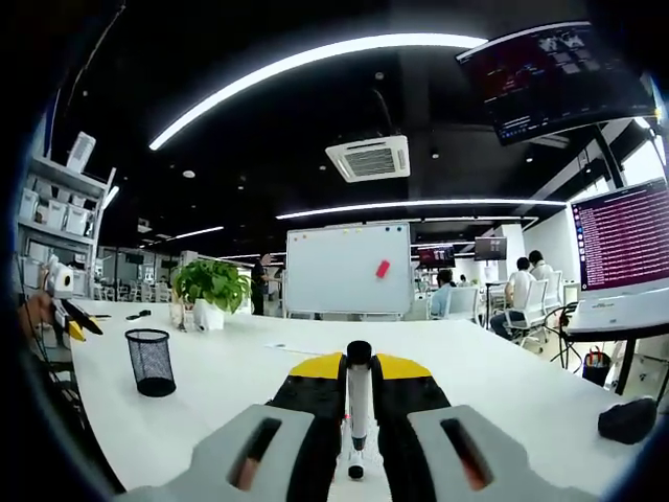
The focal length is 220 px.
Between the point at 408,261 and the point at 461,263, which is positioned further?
the point at 461,263

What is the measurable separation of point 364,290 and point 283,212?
3658mm

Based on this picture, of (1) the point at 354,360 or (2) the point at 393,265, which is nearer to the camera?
(1) the point at 354,360

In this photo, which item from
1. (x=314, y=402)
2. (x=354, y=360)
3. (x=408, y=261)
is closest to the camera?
(x=314, y=402)

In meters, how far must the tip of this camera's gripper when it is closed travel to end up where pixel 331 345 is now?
0.591

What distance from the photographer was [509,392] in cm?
22.9

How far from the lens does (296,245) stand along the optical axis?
1612 millimetres

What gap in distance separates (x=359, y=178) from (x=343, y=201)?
48.32 inches

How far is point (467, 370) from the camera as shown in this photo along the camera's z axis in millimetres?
364

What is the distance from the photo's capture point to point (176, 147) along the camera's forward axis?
207.8 cm

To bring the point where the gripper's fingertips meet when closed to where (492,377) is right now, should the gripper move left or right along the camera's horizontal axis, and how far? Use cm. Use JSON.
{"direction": "right", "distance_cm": 25.6}

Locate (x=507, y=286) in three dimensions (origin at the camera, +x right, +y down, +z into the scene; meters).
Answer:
(2.175, 0.431, 2.489)

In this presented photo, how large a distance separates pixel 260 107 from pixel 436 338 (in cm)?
256.5

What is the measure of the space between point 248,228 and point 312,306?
4456mm

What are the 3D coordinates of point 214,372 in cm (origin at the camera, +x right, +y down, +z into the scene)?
(-28.5, 24.6, 34.6)

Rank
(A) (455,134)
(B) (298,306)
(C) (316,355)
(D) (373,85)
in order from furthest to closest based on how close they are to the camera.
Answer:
(A) (455,134), (D) (373,85), (B) (298,306), (C) (316,355)

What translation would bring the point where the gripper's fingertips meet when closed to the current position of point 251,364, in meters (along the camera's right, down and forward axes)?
(-0.248, 0.204, 0.309)

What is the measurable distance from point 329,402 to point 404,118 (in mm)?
2715

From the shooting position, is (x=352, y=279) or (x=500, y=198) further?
(x=500, y=198)

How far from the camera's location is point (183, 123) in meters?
1.545

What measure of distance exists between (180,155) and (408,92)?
3.137 meters

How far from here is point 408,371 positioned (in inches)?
3.37

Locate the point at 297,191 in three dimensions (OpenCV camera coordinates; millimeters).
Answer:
(-971, -1140, 3779)

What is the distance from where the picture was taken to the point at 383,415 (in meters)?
0.063

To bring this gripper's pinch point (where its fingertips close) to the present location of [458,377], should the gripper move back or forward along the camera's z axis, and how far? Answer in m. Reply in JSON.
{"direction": "forward", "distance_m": 0.217}

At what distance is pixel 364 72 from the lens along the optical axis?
60.70 inches

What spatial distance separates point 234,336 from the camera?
700mm
